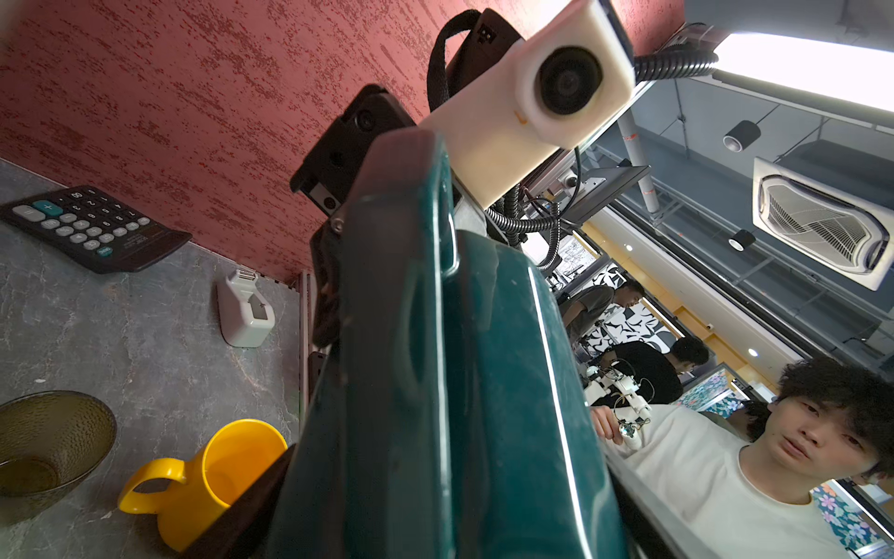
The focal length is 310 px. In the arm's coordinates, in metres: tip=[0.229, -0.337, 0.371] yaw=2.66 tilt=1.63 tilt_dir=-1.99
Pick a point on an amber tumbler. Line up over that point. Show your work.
Amber tumbler: pixel (72, 424)
Going straight down, the gripper lands: below the image
Gap right in the image ≈ -0.144 m
Gap up in the image ≈ 0.133 m
Image right, in the arm's axes = (cos(yaw), sin(yaw)) = (cos(2.66), sin(2.66)) = (-0.886, 0.463)
Image up, in the arm's axes = (-sin(yaw), cos(yaw)) = (-0.463, -0.886)
Move = gap right * image right + gap up * image up = -0.144 * (-0.886, 0.463) + 0.133 * (-0.463, -0.886) = (0.066, -0.185) m
New position = tip + move = (0.229, -0.337) + (0.066, -0.185) = (0.295, -0.522) m
Length of the move = sqrt(0.066^2 + (-0.185)^2) = 0.196 m
Lined up to begin with (within 0.02 m)? 0.196 >= 0.02, so no
